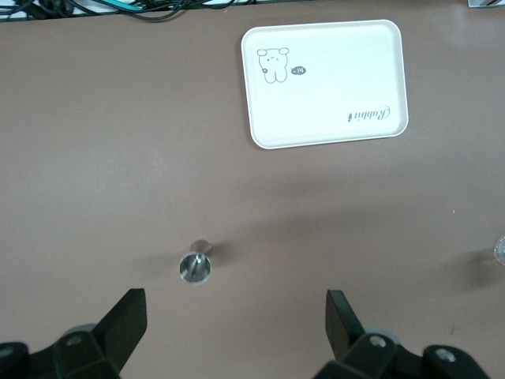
### Which side of the fingers is the metal jigger at 195,268 on, and how far over? In centimetres, please. Count right as positive.
-8

### if the hand moves 41 cm straight ahead, does it still fall short of the metal jigger at 195,268
True or false?
false

